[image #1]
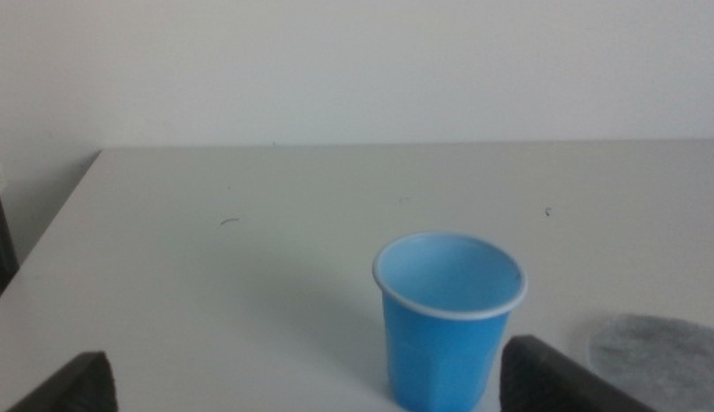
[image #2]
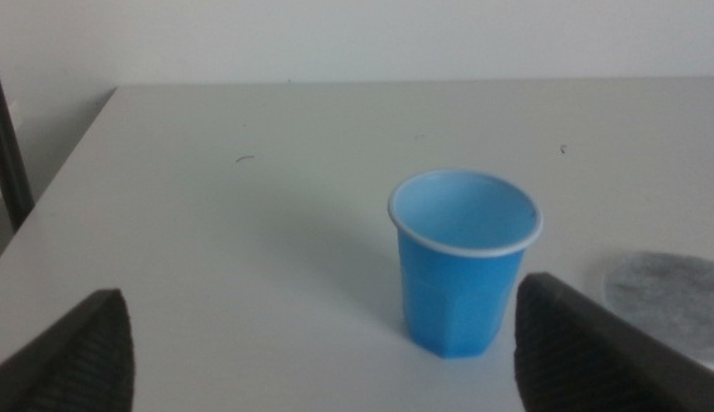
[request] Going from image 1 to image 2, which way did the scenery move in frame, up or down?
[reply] Up
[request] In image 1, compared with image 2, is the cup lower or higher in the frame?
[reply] Lower
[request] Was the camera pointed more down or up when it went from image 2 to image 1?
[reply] Up
